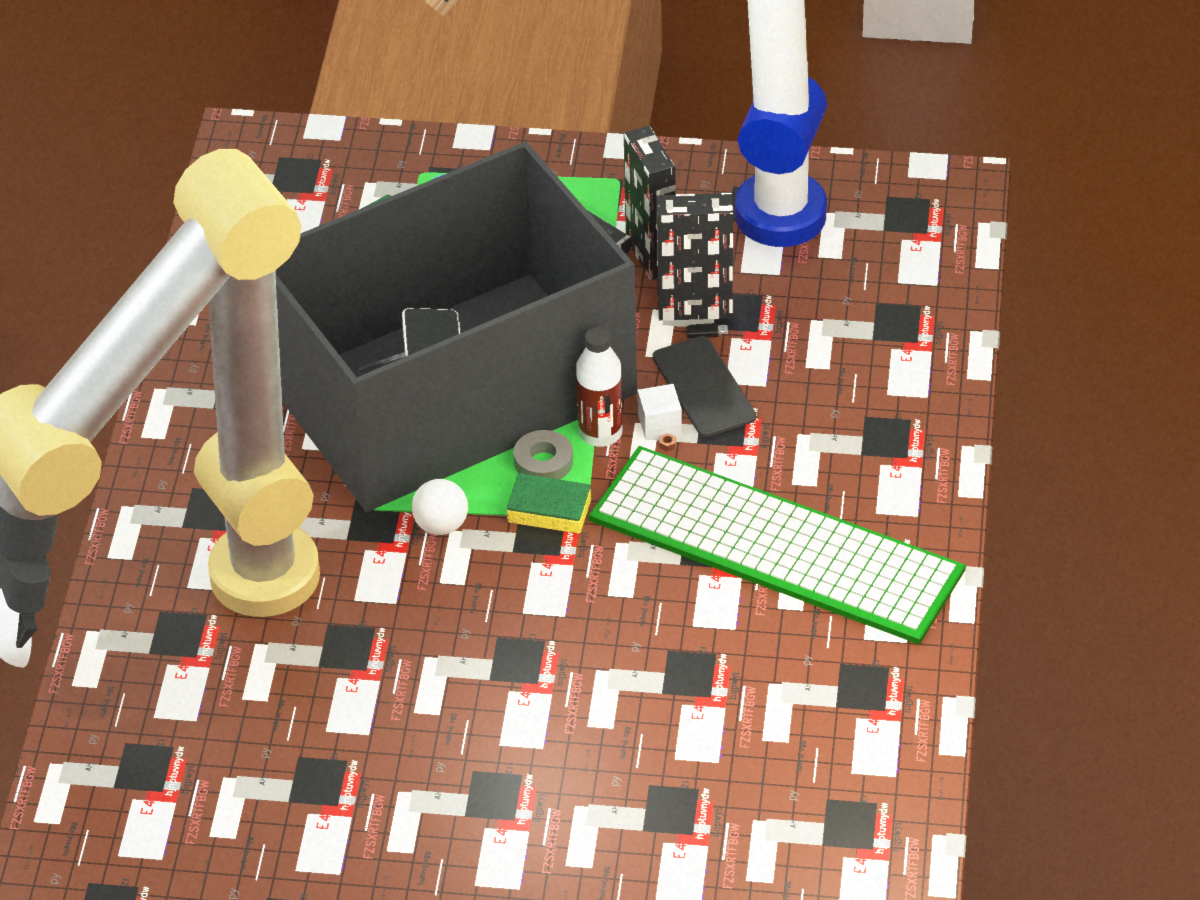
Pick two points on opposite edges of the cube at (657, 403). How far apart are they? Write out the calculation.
Actual size ≈ 5.7 cm
Edges: (655, 387), (663, 434)
Size in pixels = sqrt((663 - 655)^2 + (434 - 387)^2) = 48 px
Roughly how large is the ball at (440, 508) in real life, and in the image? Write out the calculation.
Actual size ≈ 6.5 cm
Edges: (440, 479), (440, 534)
Size in pixels = 534 - 479 = 55 px
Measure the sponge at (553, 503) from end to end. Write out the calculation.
Actual size ≈ 9.4 cm
Edges: (510, 497), (587, 509)
Size in pixels = sqrt((587 - 510)^2 + (509 - 497)^2) = 78 px
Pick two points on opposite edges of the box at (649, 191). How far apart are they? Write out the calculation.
Actual size ≈ 20.2 cm
Edges: (648, 126), (651, 279)
Size in pixels = sqrt((651 - 648)^2 + (279 - 126)^2) = 153 px
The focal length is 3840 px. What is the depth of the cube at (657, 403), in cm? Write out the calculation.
Distance = focal length * actual size / size in pixels = 3840 * 5.7 / 48 = 456.0 cm
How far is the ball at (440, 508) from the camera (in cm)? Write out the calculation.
Distance = focal length * actual size / size in pixels = 3840 * 6.5 / 55 = 453.8 cm
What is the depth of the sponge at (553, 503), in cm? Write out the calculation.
Distance = focal length * actual size / size in pixels = 3840 * 9.4 / 78 = 462.8 cm
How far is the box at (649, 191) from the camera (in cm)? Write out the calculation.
Distance = focal length * actual size / size in pixels = 3840 * 20.2 / 153 = 507.0 cm
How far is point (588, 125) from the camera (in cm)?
579.4
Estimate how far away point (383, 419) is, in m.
4.52
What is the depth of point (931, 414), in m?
4.71
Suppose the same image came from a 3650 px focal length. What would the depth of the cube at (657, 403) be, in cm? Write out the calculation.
Distance = focal length * actual size / size in pixels = 3650 * 5.7 / 48 = 433.4 cm
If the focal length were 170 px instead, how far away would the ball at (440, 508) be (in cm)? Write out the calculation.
Distance = focal length * actual size / size in pixels = 170 * 6.5 / 55 = 20.1 cm
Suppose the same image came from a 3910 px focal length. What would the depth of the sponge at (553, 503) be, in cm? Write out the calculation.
Distance = focal length * actual size / size in pixels = 3910 * 9.4 / 78 = 471.2 cm
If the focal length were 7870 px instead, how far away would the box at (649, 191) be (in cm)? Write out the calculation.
Distance = focal length * actual size / size in pixels = 7870 * 20.2 / 153 = 1039.0 cm
